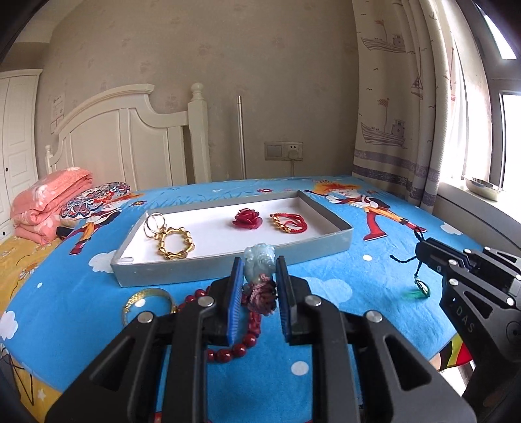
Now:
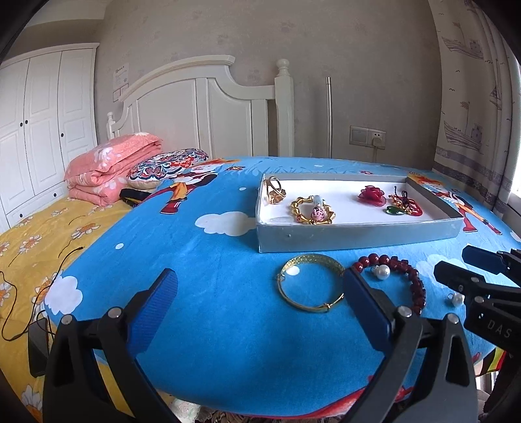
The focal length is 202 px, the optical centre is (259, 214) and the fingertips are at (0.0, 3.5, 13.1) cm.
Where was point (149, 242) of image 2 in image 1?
[56, 281]
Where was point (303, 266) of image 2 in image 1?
[149, 298]
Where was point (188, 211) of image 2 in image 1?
[88, 251]
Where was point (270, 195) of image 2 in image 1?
[146, 232]
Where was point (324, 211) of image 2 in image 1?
[184, 243]
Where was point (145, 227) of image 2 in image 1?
[56, 267]
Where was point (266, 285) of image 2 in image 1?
[118, 316]
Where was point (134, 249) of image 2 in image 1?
[47, 287]
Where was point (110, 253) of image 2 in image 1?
[33, 291]
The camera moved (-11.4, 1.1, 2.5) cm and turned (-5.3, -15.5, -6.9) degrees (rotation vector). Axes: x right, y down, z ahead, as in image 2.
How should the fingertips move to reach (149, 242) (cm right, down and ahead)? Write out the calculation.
Match in image 1: (56, 281)
Lens distortion: too large to triangulate
Estimated depth ≈ 22.3 cm
Right of the camera ≈ -13.8 cm
Down from the camera ≈ 3.5 cm
From the fingertips = (right, down, depth) − fingertips = (-13.8, 3.5, 22.3) − (0.0, 3.5, 13.1) = (-13.8, 0.0, 9.2) cm
Would closing now pinch that exact spot? no
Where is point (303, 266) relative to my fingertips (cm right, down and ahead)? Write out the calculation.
Match in image 1: (149, 298)
Lens distortion: too large to triangulate
Estimated depth ≈ 18.1 cm
Right of the camera ≈ 4.1 cm
Down from the camera ≈ 4.9 cm
From the fingertips = (right, down, depth) − fingertips = (4.1, 4.9, 18.1) − (0.0, 3.5, 13.1) = (4.1, 1.4, 5.0) cm
Would closing now pinch that exact spot? no
